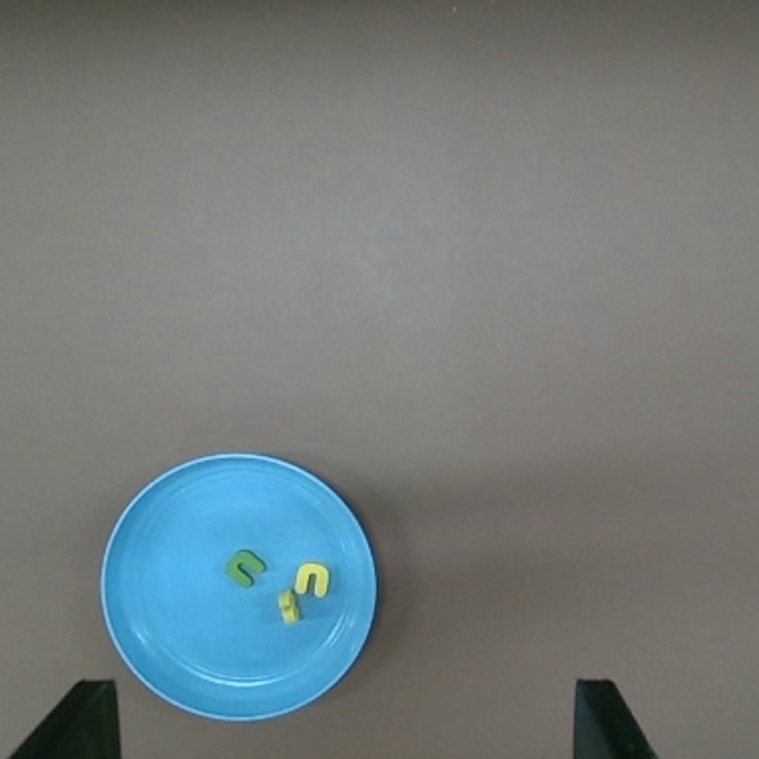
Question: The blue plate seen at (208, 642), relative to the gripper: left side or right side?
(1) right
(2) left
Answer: (2) left

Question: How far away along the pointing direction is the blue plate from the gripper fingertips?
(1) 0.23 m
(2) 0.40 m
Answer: (2) 0.40 m

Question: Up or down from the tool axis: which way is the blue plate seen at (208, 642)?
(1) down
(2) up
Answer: (1) down

